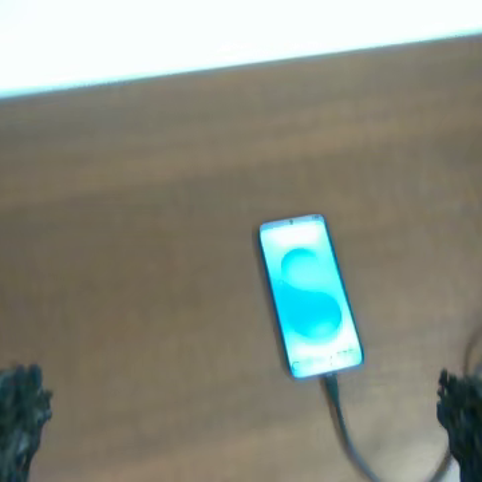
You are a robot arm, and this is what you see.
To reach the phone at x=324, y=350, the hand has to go right.
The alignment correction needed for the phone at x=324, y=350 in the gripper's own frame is 0.07 metres to the right and 0.21 metres down.
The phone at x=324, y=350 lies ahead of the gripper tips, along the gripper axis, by 0.27 metres.
